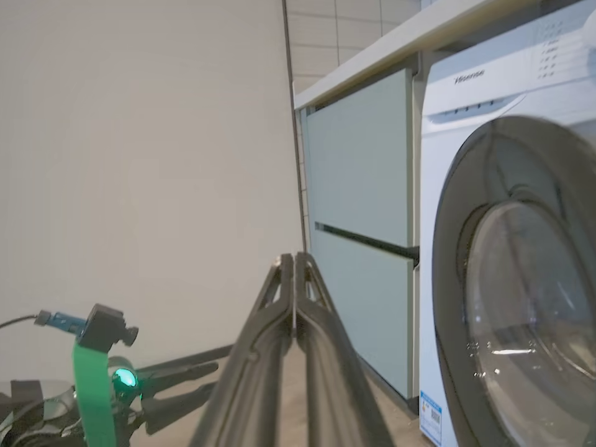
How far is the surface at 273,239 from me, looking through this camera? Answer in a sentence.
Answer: In camera coordinates, the surface at 273,239 has a depth of 120.7cm.
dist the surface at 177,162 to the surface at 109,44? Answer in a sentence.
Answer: The segment joining the surface at 177,162 and the surface at 109,44 has a length of 41.3cm.
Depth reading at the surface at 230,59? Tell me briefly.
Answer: The scene depth at the surface at 230,59 is 104.8cm.
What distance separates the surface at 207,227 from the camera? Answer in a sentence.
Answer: The z-distance from the camera to the surface at 207,227 is 112.1cm.
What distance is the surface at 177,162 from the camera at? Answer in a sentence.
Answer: The camera sees the surface at 177,162 at a depth of 105.0cm.
